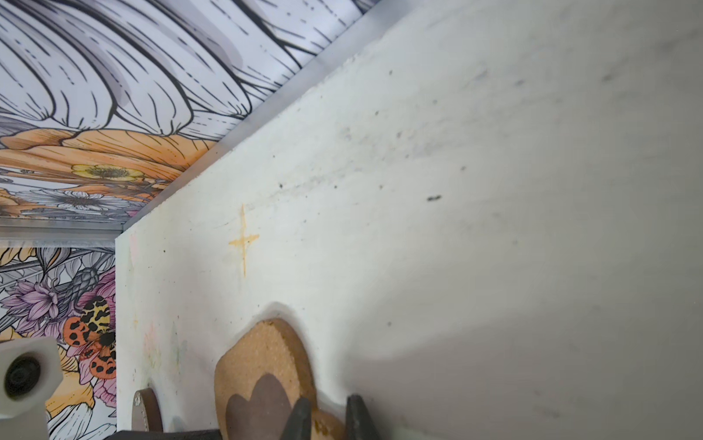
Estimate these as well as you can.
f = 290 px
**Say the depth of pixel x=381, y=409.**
Close to 8.6 centimeters.

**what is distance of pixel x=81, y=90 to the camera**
Looks like 15.4 centimeters.

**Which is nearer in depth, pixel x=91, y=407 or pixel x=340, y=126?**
Going with pixel x=340, y=126.

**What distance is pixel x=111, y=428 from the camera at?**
Its depth is about 51.0 centimeters.

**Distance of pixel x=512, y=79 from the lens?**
The depth is 7.0 centimeters.

